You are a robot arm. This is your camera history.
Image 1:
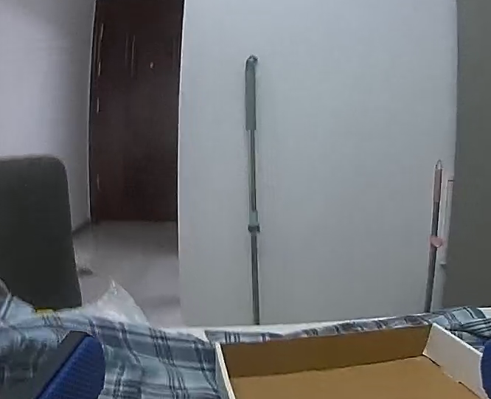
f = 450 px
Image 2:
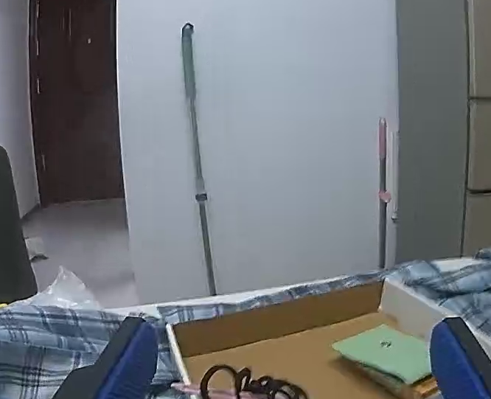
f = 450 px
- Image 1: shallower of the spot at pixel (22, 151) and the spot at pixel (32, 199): the spot at pixel (32, 199)
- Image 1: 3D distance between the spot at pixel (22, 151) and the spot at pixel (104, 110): 5 feet
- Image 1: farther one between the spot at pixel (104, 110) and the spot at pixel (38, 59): the spot at pixel (104, 110)
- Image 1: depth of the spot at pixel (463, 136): 5 feet
